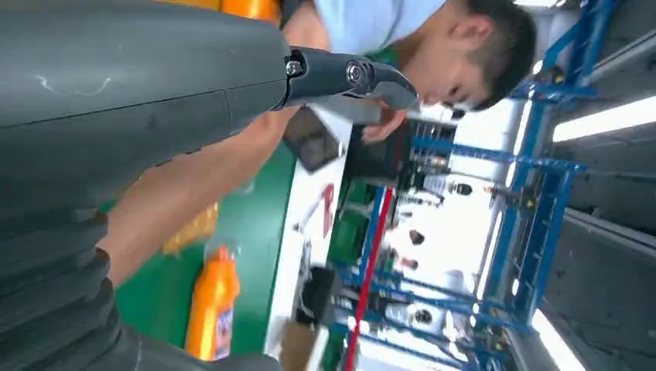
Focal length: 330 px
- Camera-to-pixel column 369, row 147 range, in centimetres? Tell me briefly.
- Close to 197cm.
